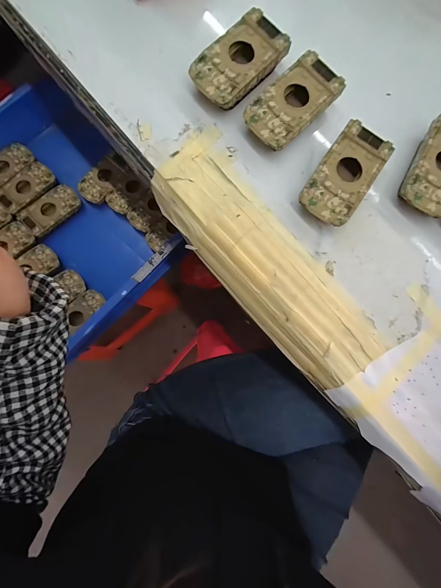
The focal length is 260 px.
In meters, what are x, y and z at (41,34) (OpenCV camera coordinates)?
(-0.175, -0.254, 0.255)

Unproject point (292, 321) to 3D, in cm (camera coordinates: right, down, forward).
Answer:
(6.6, 2.5, 23.7)

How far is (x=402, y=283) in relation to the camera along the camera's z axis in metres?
0.255

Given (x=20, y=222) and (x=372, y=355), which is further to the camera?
(x=20, y=222)

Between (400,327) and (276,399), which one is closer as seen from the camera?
(400,327)

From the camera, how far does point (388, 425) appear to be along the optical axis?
0.774 ft

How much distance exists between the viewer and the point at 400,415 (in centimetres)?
23.8

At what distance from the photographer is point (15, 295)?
0.184 metres

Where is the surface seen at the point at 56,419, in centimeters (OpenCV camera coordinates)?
(-15.9, 12.2, 25.2)

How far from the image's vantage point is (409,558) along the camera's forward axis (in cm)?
86.2

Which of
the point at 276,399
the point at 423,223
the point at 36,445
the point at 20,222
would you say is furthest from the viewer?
the point at 20,222

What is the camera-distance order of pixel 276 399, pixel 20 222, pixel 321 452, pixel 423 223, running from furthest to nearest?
pixel 20 222 > pixel 321 452 > pixel 276 399 > pixel 423 223

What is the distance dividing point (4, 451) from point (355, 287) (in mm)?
338

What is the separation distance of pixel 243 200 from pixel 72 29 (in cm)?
24.6

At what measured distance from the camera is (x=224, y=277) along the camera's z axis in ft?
0.833

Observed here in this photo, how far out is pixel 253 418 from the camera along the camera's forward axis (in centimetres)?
33.1

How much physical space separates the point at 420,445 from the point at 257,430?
167 mm

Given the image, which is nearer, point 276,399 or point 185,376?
point 276,399

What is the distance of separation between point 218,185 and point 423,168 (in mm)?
193

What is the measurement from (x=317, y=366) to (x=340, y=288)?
0.076m

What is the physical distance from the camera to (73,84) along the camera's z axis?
0.859 ft

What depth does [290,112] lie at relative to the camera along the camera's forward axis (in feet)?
0.788

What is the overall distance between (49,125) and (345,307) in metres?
0.587
